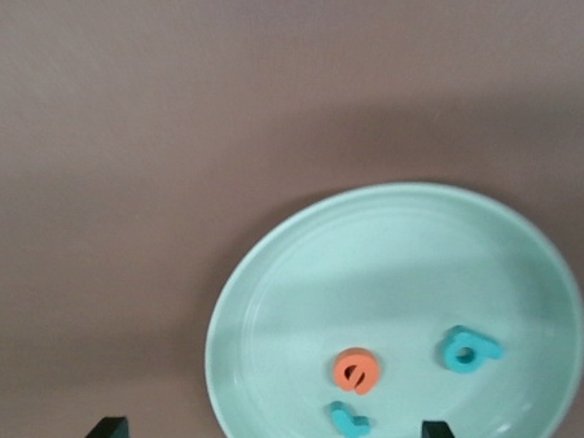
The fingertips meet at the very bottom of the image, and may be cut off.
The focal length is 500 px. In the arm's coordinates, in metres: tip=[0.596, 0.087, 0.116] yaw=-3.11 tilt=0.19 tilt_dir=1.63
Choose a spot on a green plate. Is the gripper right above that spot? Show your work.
Green plate: pixel (284, 288)
Where the gripper would land: (289, 299)
Offset right in the picture ≈ -0.003 m
Offset up in the picture ≈ 0.006 m
Picture right, in the arm's axes = (cos(yaw), sin(yaw)) = (cos(-3.11), sin(-3.11)) = (-1.000, -0.032)
Picture up, in the arm's axes = (-sin(yaw), cos(yaw)) = (0.032, -1.000)
Move = offset right × picture right + offset up × picture up = -0.003 × (-1.000, -0.032) + 0.006 × (0.032, -1.000) = (0.003, -0.006) m
Target = tip + move = (0.596, 0.087) + (0.003, -0.006) = (0.599, 0.081) m
Length of the move = √(0.003² + (-0.006)²) = 0.007 m
Lined up (within 0.02 m)? 0.007 < 0.02, so yes
